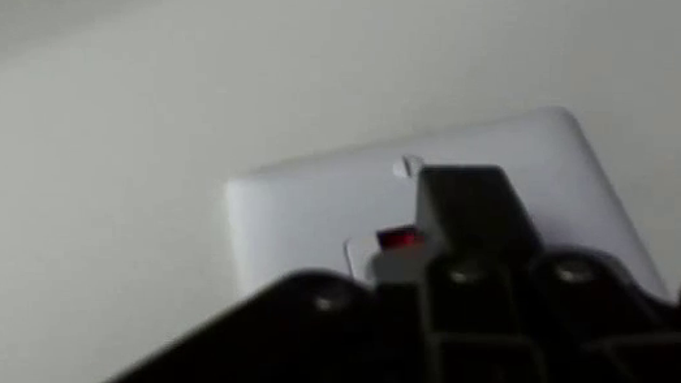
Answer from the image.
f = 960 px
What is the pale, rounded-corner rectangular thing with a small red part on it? A wall switch plate
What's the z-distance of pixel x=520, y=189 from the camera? Close to 179mm.
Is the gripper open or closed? It looks closed
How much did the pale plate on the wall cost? I can't tell its price from the photo.
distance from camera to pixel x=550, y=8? The camera is 218mm from pixel x=550, y=8.
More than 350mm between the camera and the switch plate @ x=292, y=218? no
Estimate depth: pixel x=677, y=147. I'd say 196mm.
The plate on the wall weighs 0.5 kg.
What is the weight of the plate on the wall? 0.5 kg
